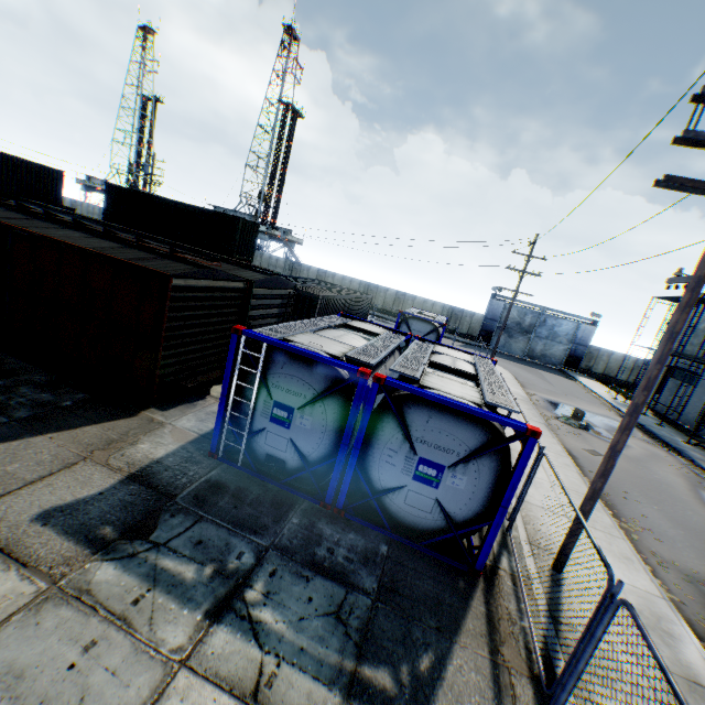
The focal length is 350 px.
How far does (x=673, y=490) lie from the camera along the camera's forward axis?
13.8 m

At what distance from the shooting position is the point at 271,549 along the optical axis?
19.4 feet

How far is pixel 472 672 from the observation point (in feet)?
15.8

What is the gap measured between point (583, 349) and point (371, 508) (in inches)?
1634

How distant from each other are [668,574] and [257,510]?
9830mm

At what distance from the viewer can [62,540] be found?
5.09 meters

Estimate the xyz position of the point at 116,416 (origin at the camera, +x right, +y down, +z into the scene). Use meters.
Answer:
(-5.59, 1.53, 8.34)

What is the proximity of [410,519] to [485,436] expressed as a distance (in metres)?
2.22

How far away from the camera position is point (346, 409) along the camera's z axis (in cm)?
697

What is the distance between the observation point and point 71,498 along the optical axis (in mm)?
5812

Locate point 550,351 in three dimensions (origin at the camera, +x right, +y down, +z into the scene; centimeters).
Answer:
(2282, -6, 4069)

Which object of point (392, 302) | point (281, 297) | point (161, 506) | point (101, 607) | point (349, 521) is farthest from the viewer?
point (392, 302)

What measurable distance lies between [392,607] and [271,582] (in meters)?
1.91

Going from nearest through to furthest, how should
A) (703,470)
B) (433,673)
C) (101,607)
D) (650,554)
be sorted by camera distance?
(101,607), (433,673), (650,554), (703,470)

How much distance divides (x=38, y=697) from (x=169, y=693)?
3.94 ft

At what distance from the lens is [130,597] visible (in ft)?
15.0

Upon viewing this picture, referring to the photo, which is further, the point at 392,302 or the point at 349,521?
the point at 392,302

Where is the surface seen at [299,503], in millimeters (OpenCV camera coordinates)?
(-1080, 3063, 7129)

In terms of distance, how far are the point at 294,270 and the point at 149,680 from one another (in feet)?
154

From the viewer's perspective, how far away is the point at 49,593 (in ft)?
14.4

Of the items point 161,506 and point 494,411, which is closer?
point 161,506

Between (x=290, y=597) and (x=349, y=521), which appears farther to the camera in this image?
(x=349, y=521)

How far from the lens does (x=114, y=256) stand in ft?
28.0
